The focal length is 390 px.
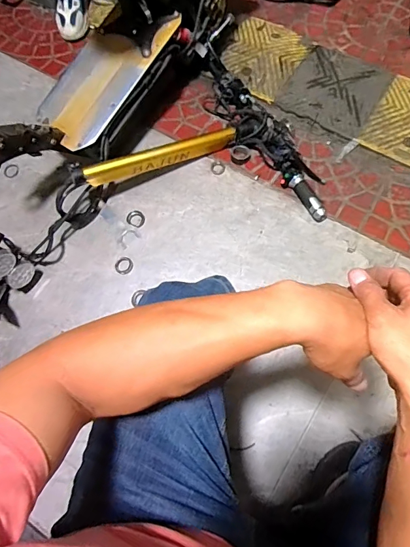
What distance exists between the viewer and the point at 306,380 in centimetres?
87.1

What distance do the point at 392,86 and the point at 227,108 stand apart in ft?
1.52

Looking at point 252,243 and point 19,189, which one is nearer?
point 252,243

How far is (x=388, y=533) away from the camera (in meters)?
0.35

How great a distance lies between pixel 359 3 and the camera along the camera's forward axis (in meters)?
1.30

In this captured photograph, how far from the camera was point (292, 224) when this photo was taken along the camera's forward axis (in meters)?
0.98

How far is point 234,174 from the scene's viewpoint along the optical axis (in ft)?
3.41

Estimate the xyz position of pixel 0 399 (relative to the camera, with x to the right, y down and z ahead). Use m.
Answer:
(-0.165, 0.101, 0.318)

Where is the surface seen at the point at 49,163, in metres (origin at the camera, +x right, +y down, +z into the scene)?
(-0.442, -0.313, 1.110)

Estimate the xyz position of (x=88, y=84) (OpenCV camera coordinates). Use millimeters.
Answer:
(-283, -460, 948)

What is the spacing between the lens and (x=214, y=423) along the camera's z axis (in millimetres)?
460

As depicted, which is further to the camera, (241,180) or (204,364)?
(241,180)

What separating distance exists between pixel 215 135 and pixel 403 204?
51.0cm

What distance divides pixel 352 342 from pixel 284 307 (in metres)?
0.08

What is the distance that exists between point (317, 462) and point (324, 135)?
0.81 m

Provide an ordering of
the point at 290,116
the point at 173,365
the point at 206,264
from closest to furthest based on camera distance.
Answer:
the point at 173,365, the point at 206,264, the point at 290,116

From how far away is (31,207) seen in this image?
1083 millimetres

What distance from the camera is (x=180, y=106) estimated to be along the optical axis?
3.716 ft

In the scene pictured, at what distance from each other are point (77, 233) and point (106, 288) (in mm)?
170

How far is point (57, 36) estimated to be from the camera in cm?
126.1

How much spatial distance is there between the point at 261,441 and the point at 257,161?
0.68 meters

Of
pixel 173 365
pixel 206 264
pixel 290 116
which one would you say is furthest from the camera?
pixel 290 116
